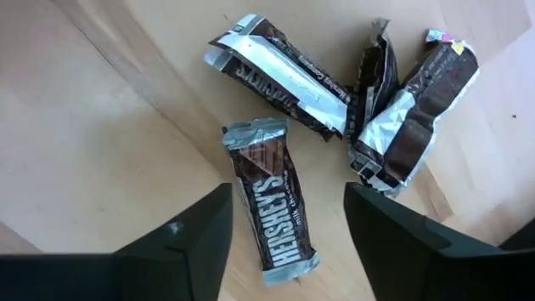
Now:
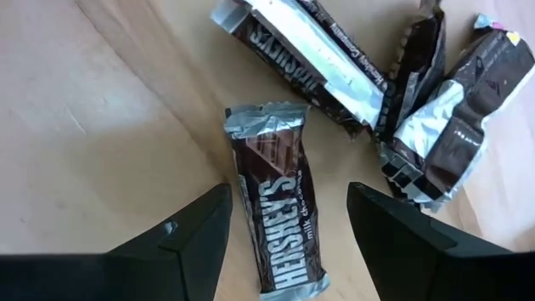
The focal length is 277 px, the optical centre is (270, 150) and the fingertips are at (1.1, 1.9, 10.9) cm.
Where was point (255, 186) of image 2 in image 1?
[250, 186]
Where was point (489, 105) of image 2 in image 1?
[439, 106]
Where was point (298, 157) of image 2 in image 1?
[283, 160]
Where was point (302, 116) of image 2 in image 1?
[284, 128]
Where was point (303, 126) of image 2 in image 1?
[285, 135]
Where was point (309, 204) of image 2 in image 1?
[296, 196]
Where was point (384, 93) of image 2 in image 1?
[348, 104]
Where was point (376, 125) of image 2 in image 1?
[346, 129]
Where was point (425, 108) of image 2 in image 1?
[382, 114]
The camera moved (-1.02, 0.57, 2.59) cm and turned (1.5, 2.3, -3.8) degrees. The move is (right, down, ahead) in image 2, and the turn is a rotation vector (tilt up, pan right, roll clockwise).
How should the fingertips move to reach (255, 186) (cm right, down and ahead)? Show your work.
In image 1: (250, 186)
Lens distortion: small
Corrected for the turn = (250, 186) rotated by (-1.5, -2.3, 3.8) degrees = (236, 192)
Parallax in x = 236 - 255 = -19 px
Pixels from centre = 236 - 270 = -34 px
Depth = (focal length * move right - pixels from centre * move ahead) / parallax = (277 * (-1.02) - (-34) * 2.59) / (-19) = (-282.54 - (-88.06)) / (-19) = -194.48 / (-19) = 10.2 cm
Right of the camera = (x - centre x) * depth / focal length = (255 - 270) * 10.2 / 277 = -0.6 cm
Down from the camera = (y - centre y) * depth / focal length = (186 - 150) * 10.2 / 277 = 1.3 cm
From the fingertips = (right, down, depth) - fingertips = (-0.6, 1.3, 10.2) - (1.1, 1.9, 10.9) = (-1.7, -0.6, -0.7) cm
If I closed now, would that point be between the fingertips? yes
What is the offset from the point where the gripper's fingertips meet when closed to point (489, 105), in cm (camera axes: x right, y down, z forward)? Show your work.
In image 1: (439, 106)
Lens distortion: small
Corrected for the turn = (439, 106) rotated by (-1.5, -2.3, 3.8) degrees = (426, 125)
Parallax in x = 426 - 489 = -63 px
Pixels from centre = 426 - 270 = 156 px
Depth = (focal length * move right - pixels from centre * move ahead) / parallax = (277 * (-1.02) - 156 * 2.59) / (-63) = (-282.54 - 404.04) / (-63) = -686.58 / (-63) = 10.9 cm
Right of the camera = (x - centre x) * depth / focal length = (489 - 270) * 10.9 / 277 = 8.6 cm
Down from the camera = (y - centre y) * depth / focal length = (105 - 150) * 10.9 / 277 = -1.8 cm
From the fingertips = (right, down, depth) - fingertips = (8.6, -1.8, 10.9) - (1.1, 1.9, 10.9) = (7.5, -3.7, 0.0) cm
If I closed now, would that point be between the fingertips? no
